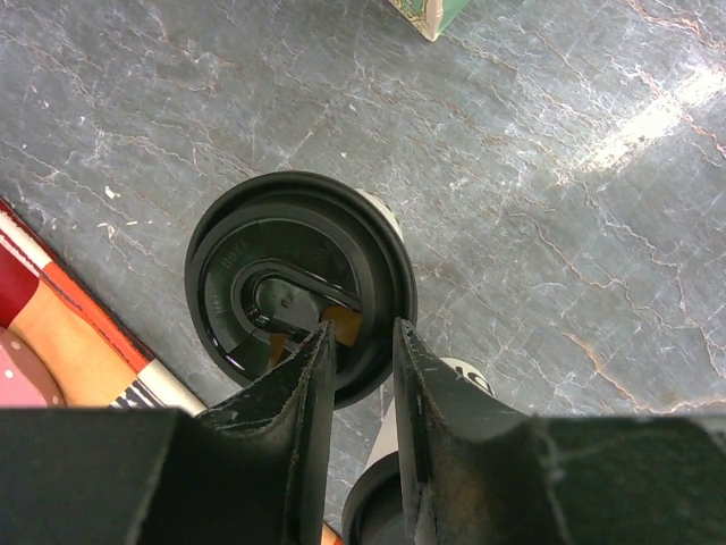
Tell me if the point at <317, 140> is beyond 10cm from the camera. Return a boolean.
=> True
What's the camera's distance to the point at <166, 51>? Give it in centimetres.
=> 25.6cm.
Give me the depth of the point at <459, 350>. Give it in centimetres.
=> 27.8cm.
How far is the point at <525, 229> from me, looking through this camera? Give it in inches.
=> 10.0in.
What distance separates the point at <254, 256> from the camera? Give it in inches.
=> 5.9in.
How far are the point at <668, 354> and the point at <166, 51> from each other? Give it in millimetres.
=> 344mm.
